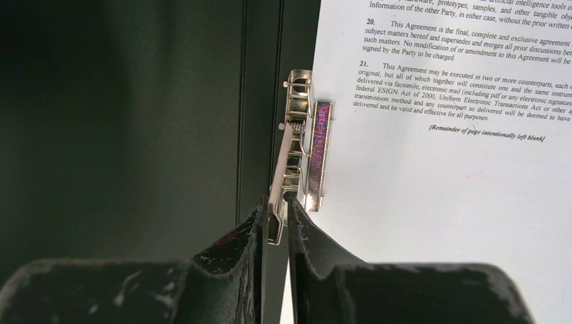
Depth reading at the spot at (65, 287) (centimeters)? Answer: about 3.2 cm
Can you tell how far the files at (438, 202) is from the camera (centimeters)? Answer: about 18.3 cm
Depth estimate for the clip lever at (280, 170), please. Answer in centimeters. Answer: about 17.2 cm
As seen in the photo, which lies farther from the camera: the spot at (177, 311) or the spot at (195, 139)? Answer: the spot at (195, 139)
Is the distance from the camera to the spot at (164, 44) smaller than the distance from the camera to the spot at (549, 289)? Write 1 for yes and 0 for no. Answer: 1
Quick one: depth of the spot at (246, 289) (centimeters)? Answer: about 6.0 cm
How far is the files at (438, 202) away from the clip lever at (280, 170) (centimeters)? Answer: about 10.2 cm
